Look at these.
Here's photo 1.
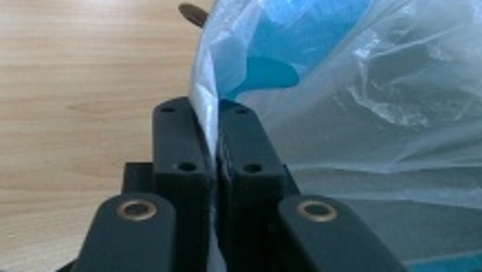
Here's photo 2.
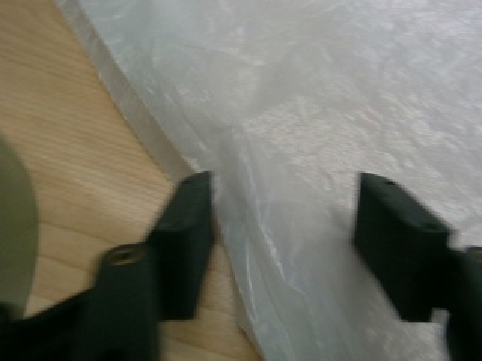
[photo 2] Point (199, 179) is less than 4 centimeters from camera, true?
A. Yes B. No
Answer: B.
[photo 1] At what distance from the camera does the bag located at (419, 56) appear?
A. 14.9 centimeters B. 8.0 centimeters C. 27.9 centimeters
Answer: A.
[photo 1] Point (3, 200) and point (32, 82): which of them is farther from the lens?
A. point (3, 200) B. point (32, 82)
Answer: B.
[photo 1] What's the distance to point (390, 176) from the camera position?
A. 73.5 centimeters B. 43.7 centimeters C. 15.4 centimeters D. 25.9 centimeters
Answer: C.
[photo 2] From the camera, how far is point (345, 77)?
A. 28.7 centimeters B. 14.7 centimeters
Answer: B.
